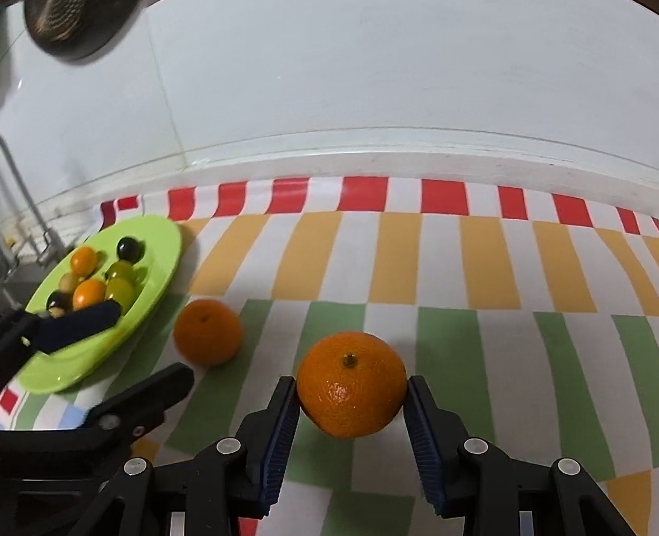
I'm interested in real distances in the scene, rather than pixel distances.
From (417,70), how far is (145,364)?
315 millimetres

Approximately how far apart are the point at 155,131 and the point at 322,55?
0.208 metres

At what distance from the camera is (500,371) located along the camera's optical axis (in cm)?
15.3

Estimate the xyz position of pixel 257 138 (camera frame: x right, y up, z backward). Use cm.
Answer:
(-7.4, 13.3, -31.1)

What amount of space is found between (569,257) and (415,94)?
192 millimetres

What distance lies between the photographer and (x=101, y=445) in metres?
0.077

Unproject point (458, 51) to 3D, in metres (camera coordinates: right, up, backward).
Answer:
(0.105, 0.189, -0.218)

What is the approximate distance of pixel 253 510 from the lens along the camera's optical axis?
0.190 ft

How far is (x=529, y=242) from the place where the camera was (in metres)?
0.229

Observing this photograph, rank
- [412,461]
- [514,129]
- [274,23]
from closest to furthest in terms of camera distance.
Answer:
1. [412,461]
2. [274,23]
3. [514,129]

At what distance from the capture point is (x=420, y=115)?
0.267 metres

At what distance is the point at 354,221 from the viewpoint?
27.6 cm

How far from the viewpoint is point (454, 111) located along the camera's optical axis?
258mm

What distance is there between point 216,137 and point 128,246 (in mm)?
145

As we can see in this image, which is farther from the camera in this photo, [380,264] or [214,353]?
[380,264]

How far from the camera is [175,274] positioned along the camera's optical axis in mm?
260

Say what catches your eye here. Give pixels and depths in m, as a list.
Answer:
- striped cloth (505, 336): 0.169 m
- green plate (157, 273): 0.240 m

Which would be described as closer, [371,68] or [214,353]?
[214,353]
